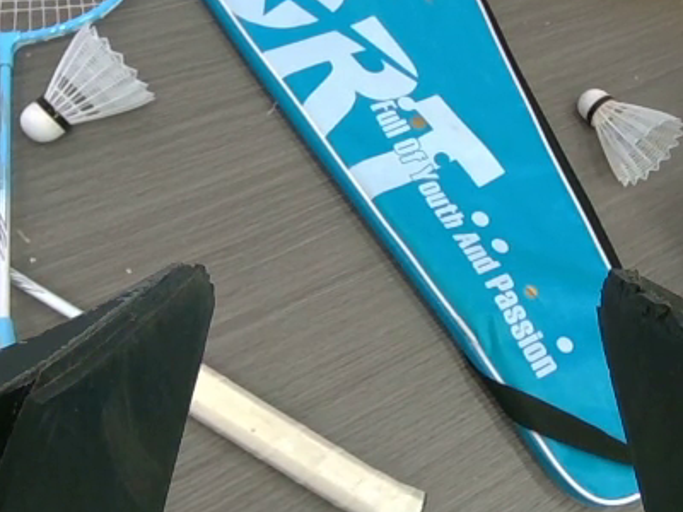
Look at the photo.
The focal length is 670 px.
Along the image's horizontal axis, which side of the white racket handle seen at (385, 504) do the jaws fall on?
right

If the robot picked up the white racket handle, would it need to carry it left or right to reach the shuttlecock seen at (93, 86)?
left

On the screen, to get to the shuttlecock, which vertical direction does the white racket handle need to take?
up

